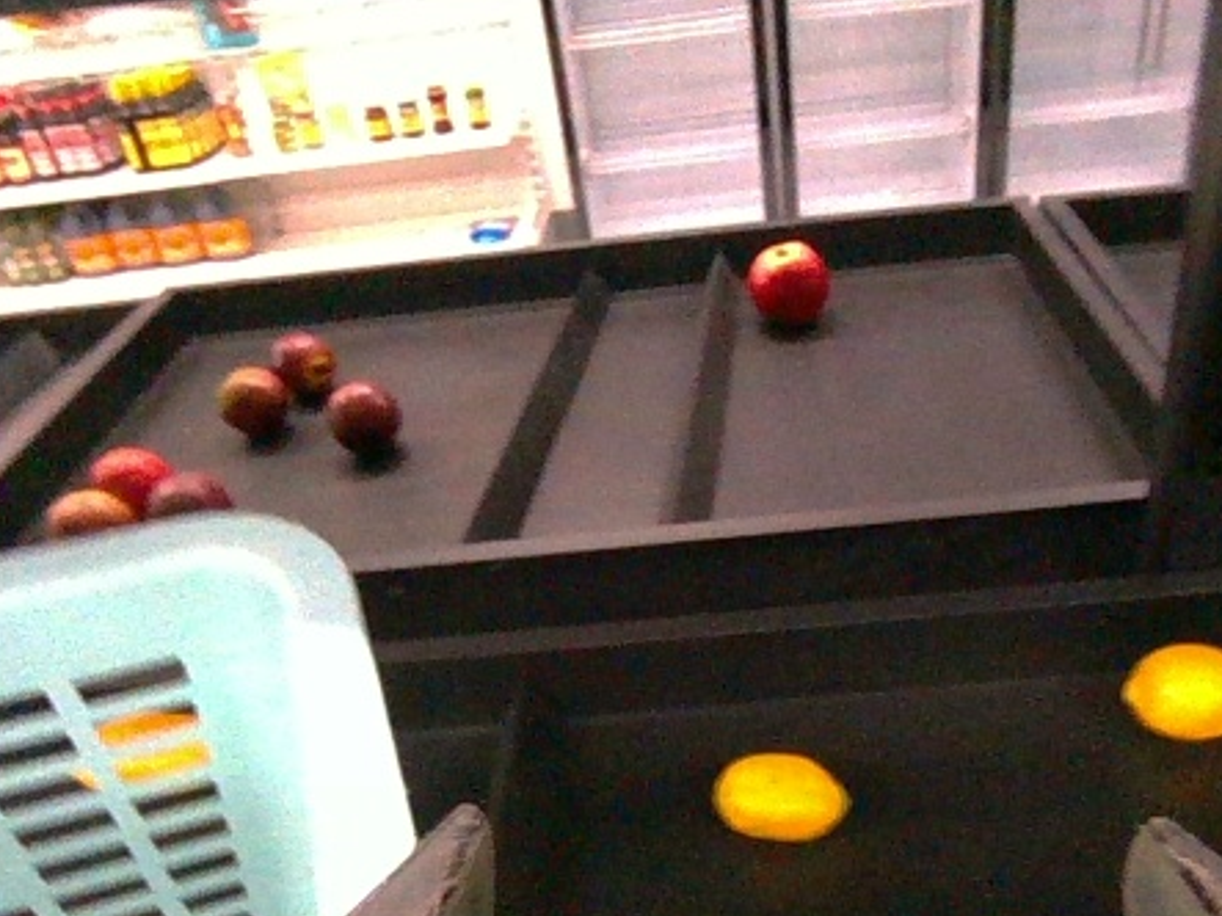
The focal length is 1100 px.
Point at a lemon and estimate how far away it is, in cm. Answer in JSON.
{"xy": [1193, 691], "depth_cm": 74.9}
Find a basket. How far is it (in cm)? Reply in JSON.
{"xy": [114, 771], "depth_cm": 29.8}
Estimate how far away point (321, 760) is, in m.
0.232
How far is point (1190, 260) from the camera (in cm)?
73.2
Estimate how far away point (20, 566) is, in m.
0.268
